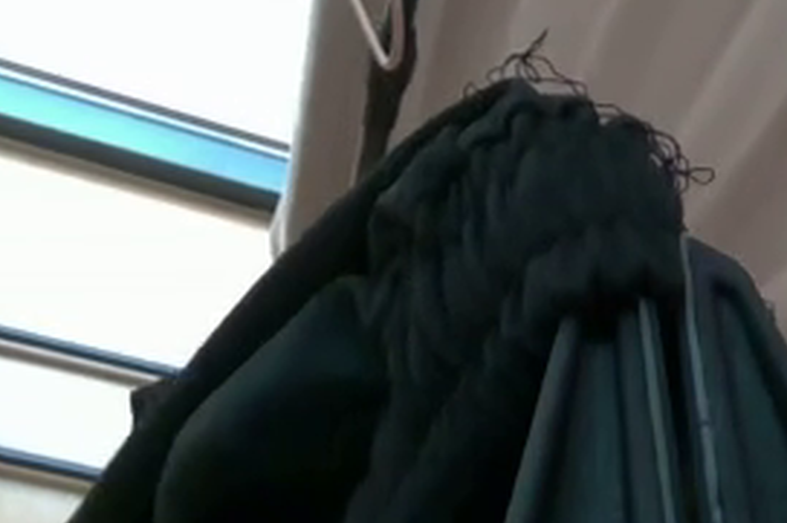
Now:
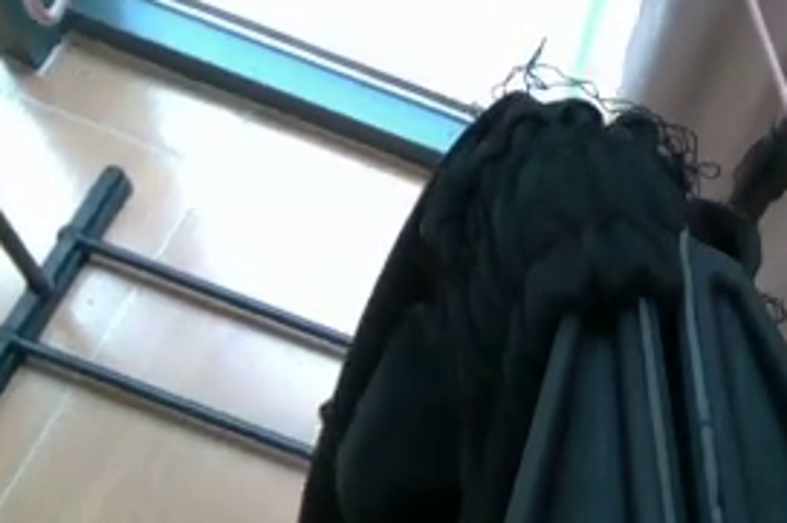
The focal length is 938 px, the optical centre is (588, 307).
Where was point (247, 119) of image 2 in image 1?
out of view
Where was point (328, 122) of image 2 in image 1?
[30, 136]
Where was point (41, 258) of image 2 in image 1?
out of view
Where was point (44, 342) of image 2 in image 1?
out of view
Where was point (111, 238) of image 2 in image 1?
out of view
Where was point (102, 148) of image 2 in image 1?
out of view
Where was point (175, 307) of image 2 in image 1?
out of view
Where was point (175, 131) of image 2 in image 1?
out of view
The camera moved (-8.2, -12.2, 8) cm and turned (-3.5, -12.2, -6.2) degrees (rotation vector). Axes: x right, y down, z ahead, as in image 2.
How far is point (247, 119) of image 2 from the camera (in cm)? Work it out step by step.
Match in image 1: out of view, so can't triangulate
Estimated depth ~ 126.5 cm
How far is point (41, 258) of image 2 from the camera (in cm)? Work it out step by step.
Match in image 1: out of view, so can't triangulate
Estimated depth ~ 114.3 cm
